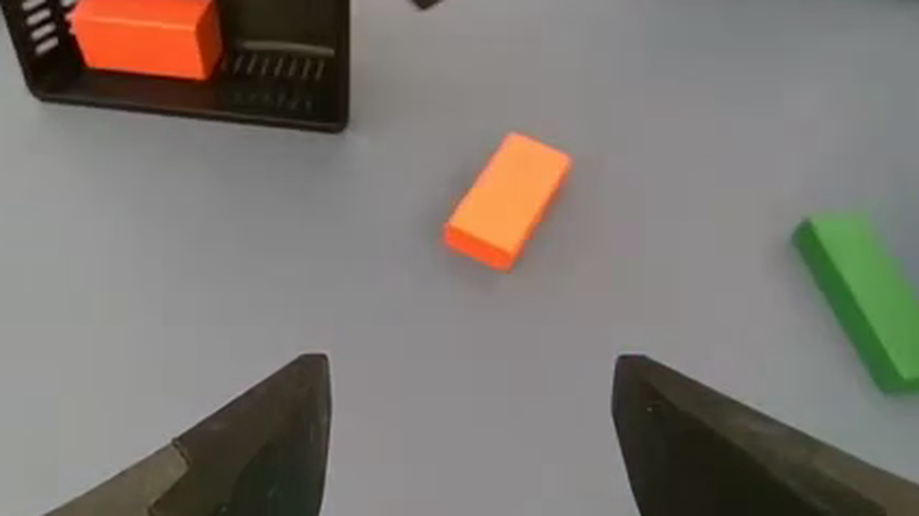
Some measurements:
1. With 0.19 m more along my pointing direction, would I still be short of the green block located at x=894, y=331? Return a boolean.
False
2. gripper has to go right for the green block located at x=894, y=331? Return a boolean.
True
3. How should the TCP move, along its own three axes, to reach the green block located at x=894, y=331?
Right 0.172 m, then down 0.055 m, then forward 0.141 m
